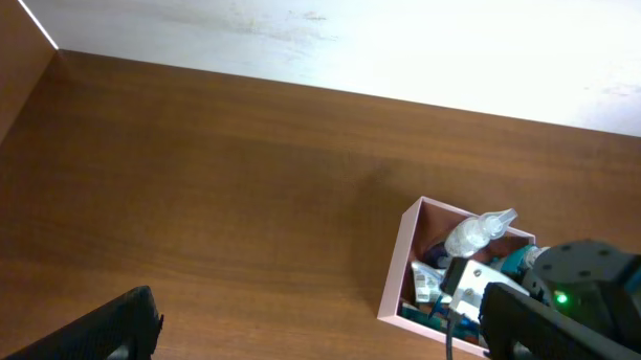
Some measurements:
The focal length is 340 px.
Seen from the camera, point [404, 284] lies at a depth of 56.8 cm.
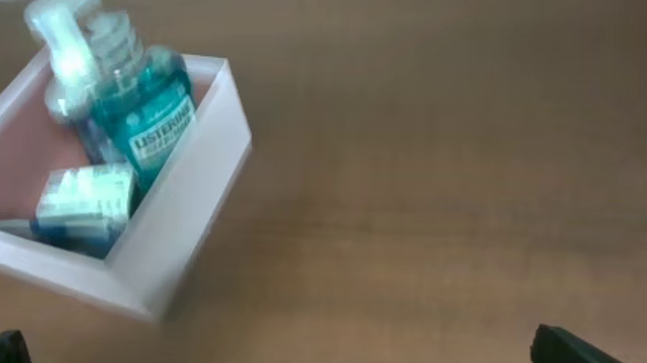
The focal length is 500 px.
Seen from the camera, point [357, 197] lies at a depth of 42.0 cm.
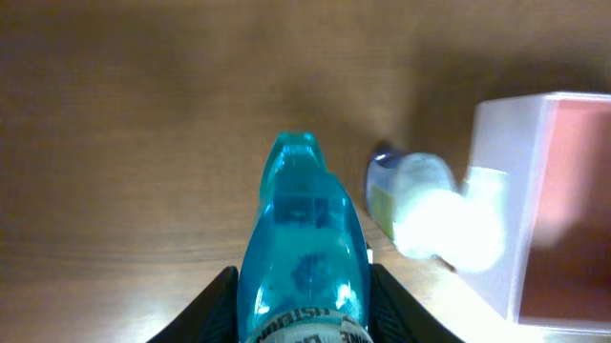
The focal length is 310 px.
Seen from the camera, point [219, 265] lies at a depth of 34.2 cm.
